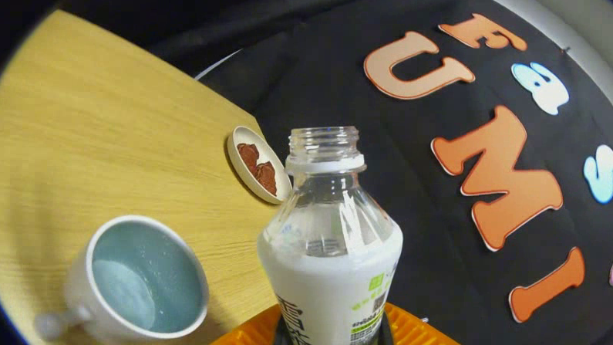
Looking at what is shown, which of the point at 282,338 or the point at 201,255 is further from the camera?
the point at 201,255

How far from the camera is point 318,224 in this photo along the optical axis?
83 millimetres

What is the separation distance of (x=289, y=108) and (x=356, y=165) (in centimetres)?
69.6

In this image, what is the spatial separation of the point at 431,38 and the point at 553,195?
681 mm

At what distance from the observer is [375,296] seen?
80 mm

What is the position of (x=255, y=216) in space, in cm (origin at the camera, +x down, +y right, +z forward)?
(7.8, -8.2, 39.0)

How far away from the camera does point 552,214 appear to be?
1.350ft

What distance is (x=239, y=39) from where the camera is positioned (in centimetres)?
81.6

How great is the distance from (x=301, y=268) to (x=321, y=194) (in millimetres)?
30

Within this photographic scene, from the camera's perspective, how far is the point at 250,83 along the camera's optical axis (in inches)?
32.08

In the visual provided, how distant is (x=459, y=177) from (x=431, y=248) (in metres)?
0.207

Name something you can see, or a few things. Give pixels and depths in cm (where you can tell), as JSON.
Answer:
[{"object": "clear plastic bottle", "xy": [331, 260]}, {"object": "small white dish", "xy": [257, 164], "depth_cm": 51.9}, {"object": "wooden table", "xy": [92, 136]}, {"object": "white cup", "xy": [134, 283]}]

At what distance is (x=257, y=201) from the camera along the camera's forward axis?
42.2 cm

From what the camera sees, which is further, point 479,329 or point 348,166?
point 479,329

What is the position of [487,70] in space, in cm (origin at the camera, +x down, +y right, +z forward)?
(-39.1, 53.9, 57.6)

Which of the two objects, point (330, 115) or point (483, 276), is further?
point (330, 115)

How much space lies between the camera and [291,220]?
88 mm

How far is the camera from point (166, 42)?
661 millimetres
